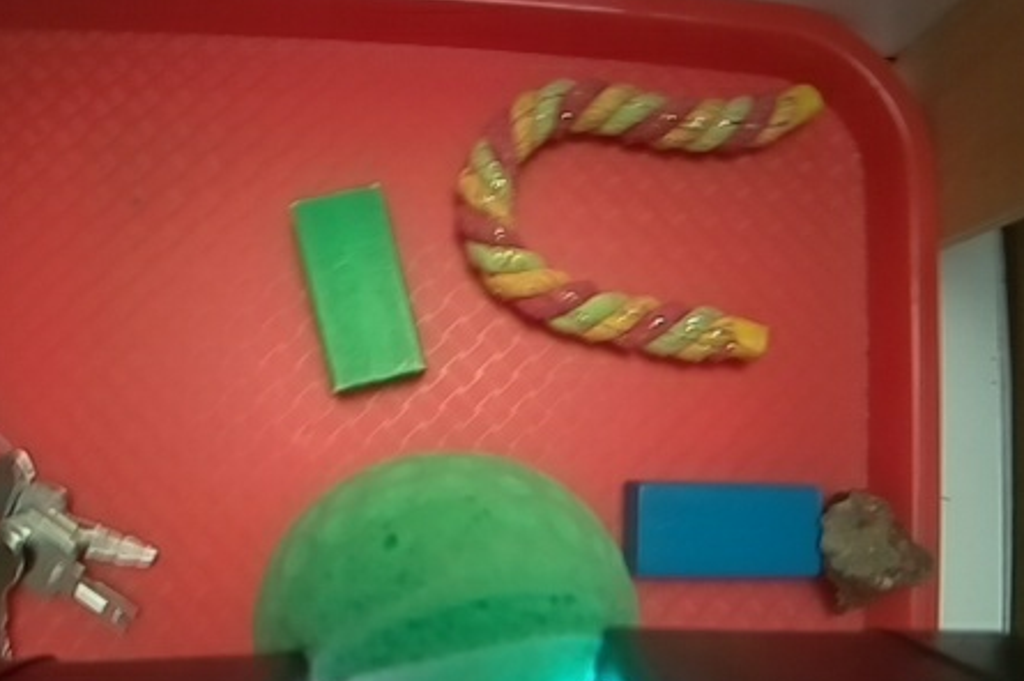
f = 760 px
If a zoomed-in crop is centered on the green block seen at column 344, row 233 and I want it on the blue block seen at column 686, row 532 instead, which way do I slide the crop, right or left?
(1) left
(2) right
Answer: 2
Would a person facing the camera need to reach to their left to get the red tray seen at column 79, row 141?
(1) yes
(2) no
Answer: 2
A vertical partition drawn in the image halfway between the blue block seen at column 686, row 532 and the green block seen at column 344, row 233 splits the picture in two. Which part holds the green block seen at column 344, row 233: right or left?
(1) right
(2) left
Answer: 2
